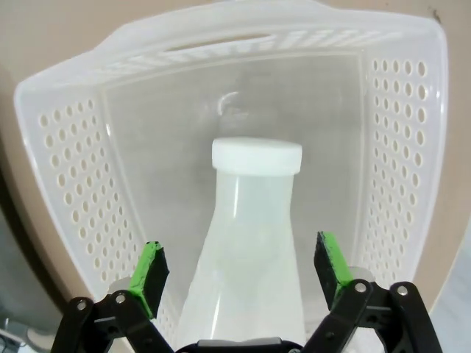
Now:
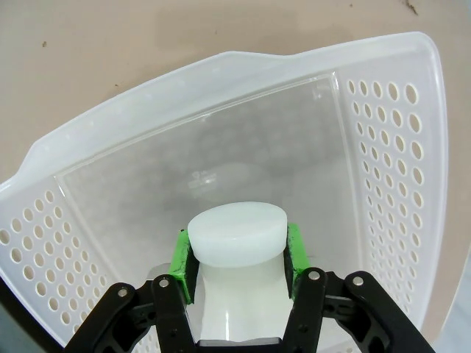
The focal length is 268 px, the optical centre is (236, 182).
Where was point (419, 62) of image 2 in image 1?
[429, 42]
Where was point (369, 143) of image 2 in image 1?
[383, 114]
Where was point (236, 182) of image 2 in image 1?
[263, 125]
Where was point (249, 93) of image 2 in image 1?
[290, 51]
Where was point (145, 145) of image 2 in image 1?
[191, 76]
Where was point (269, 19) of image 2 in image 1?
out of view
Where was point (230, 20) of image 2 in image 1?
out of view
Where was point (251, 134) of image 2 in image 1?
[285, 85]
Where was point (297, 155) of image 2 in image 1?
[320, 113]
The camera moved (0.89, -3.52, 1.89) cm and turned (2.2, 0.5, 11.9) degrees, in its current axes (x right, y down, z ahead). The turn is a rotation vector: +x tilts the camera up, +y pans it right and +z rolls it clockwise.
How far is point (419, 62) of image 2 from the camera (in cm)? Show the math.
Match in image 1: (429, 42)
Lens distortion: too large to triangulate
Depth by eye ≈ 7.1 cm
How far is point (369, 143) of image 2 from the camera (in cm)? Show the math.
Match in image 1: (383, 114)
Lens distortion: too large to triangulate
Depth by eye ≈ 13.5 cm
